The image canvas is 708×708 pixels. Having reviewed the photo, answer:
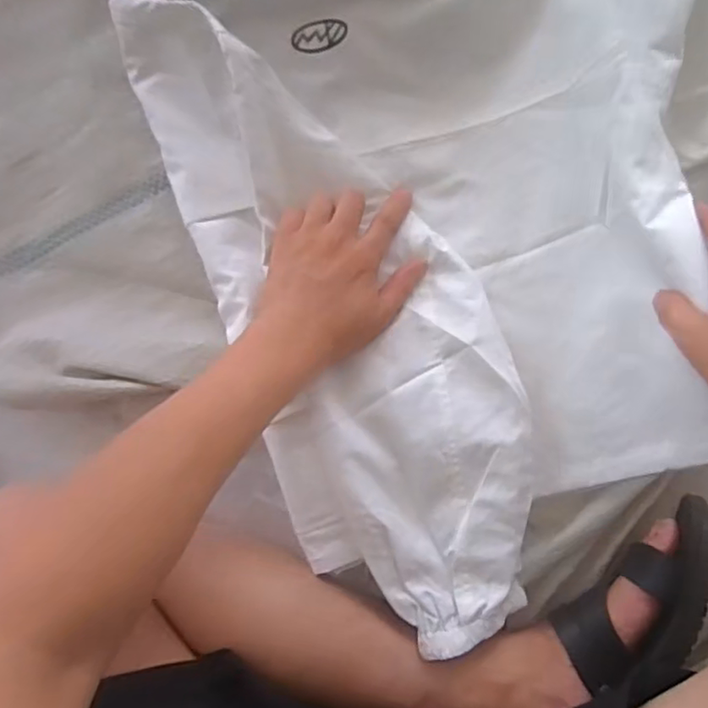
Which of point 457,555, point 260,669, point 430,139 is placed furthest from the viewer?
point 430,139

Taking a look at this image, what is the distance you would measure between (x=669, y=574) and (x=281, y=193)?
47.4 cm

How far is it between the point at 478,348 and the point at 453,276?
70mm

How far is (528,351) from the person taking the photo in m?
0.57

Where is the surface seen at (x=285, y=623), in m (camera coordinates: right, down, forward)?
(-0.053, 0.217, 0.486)

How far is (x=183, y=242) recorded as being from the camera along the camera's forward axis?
0.58m

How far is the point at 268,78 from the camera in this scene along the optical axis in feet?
1.75

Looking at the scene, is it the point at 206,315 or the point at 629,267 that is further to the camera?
the point at 206,315

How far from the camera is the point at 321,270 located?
1.681 feet

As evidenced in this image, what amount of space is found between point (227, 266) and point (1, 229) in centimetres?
19.6

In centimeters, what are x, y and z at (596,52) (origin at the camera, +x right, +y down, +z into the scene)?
(20.0, -24.4, 49.2)

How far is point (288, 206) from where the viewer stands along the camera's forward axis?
56.1 cm

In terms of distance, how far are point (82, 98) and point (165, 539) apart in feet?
1.34

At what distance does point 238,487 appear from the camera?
0.59m

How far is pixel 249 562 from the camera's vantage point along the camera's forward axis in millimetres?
519

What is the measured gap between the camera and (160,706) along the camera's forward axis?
17.15 inches

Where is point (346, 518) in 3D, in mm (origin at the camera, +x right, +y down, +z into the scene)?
(-4, 142, 520)

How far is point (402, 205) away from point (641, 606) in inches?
16.45

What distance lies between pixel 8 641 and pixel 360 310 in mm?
325

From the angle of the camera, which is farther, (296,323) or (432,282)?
(432,282)

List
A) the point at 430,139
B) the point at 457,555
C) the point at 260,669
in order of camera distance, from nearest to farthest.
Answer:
the point at 260,669 < the point at 457,555 < the point at 430,139

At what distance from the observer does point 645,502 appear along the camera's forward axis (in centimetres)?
54.9
